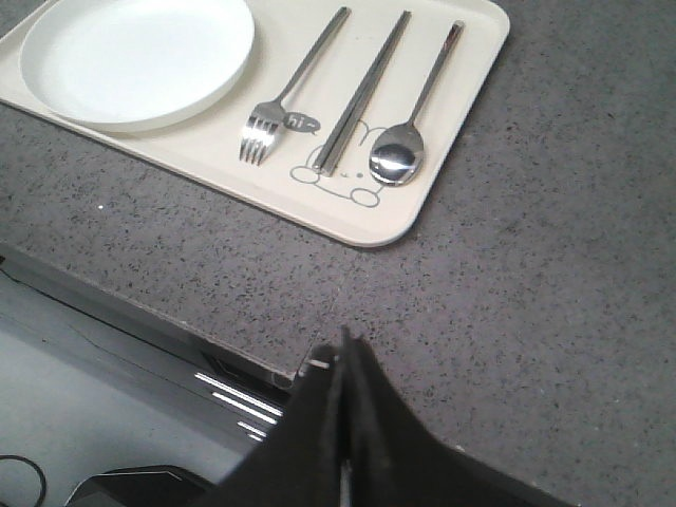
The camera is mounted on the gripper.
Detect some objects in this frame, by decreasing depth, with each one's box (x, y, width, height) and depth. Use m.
1. white plate: [20, 0, 235, 132]; 0.431 m
2. silver fork: [239, 6, 111, 159]; 0.381 m
3. metal chopsticks: [313, 11, 98, 165]; 0.376 m
4. silver spoon: [370, 21, 95, 165]; 0.365 m
5. beige tray: [0, 0, 509, 247]; 0.355 m

